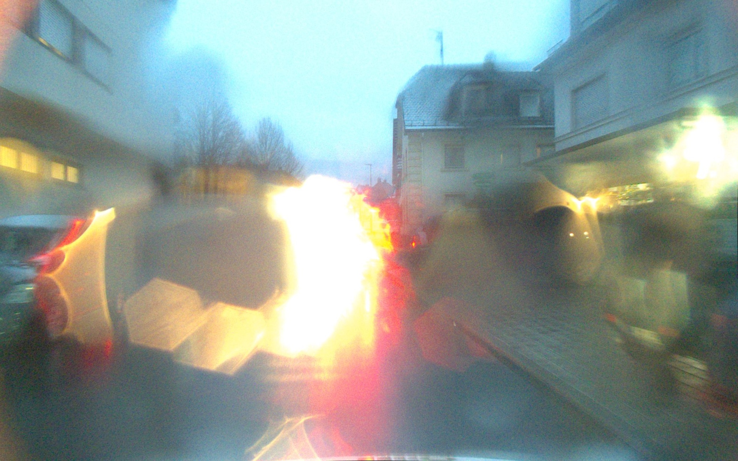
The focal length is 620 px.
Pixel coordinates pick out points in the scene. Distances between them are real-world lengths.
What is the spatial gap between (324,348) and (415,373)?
58.3 inches

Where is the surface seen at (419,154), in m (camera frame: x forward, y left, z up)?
(34.21, -2.46, 3.80)

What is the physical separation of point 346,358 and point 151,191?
23.9 metres

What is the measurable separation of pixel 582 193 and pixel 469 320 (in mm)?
14092

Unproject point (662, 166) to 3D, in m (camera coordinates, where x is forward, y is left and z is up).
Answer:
(16.34, -7.57, 1.52)

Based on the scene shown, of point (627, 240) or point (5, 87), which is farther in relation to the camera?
point (5, 87)

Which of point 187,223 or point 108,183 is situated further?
point 187,223

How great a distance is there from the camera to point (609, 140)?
1713 centimetres

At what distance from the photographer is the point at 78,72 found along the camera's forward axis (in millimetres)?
15315

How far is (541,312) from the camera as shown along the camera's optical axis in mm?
10804

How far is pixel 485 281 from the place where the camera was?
14610mm

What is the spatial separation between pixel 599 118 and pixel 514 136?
1434cm

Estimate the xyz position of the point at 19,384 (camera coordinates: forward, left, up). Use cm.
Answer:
(747, 429, -181)

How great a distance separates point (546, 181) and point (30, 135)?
26.3 metres

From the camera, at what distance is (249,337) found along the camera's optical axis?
28.2ft

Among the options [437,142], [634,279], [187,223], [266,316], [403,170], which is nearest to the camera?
[634,279]

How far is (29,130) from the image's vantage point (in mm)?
14534

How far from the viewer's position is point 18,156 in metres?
13.9

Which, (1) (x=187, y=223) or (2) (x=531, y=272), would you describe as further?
(1) (x=187, y=223)

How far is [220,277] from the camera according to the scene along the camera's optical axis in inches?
1171

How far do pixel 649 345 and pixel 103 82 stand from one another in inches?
631

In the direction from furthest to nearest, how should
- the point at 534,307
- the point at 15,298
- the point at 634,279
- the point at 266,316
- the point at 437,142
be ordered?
1. the point at 437,142
2. the point at 534,307
3. the point at 266,316
4. the point at 15,298
5. the point at 634,279

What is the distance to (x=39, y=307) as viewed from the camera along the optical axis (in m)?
7.80
